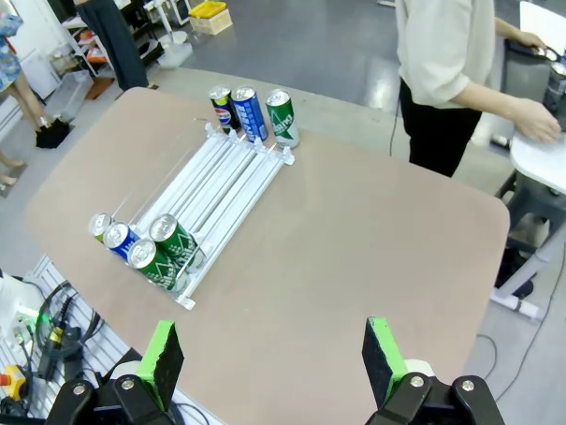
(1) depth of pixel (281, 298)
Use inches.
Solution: About 22.2 inches.
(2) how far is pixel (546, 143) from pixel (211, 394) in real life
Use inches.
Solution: About 35.9 inches.
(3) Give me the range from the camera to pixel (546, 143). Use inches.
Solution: About 25.3 inches.
